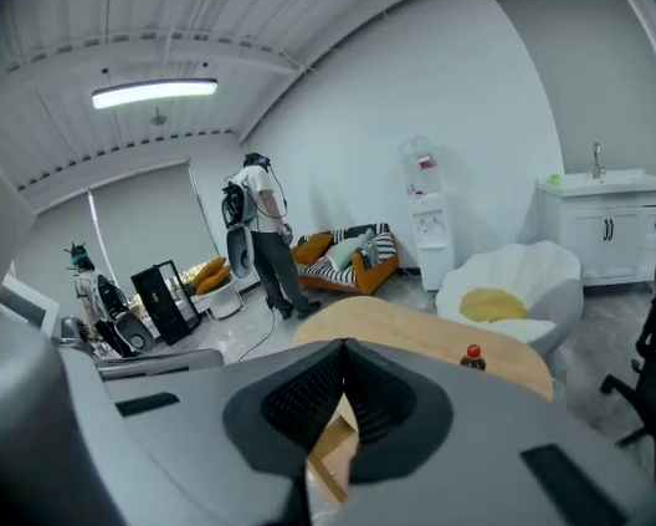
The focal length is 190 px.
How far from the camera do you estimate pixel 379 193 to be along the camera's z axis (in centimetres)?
177.9

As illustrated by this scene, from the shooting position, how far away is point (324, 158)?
203.7 cm

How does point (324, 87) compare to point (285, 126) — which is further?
point (285, 126)

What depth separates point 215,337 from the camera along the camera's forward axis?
2001mm

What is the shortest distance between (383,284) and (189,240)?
2.946 meters

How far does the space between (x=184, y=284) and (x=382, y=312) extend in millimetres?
2951

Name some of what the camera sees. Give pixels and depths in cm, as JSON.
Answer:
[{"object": "bottle", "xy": [473, 356], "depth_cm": 30.9}, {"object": "table", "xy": [410, 327], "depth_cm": 66.3}]

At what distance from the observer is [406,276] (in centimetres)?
194.0

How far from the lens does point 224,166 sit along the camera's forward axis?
9.250 feet

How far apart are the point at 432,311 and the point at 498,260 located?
23.96 inches

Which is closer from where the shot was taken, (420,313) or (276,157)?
(420,313)

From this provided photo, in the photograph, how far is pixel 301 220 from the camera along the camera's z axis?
9.171ft

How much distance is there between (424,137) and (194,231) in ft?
10.890

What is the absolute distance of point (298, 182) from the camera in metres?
2.487

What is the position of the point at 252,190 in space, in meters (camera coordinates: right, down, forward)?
(-0.638, -0.593, 1.467)

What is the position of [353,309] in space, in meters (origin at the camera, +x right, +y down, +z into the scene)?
(0.126, 0.234, 0.935)

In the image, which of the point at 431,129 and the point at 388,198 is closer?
the point at 431,129

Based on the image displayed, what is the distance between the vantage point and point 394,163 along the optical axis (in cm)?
154.4
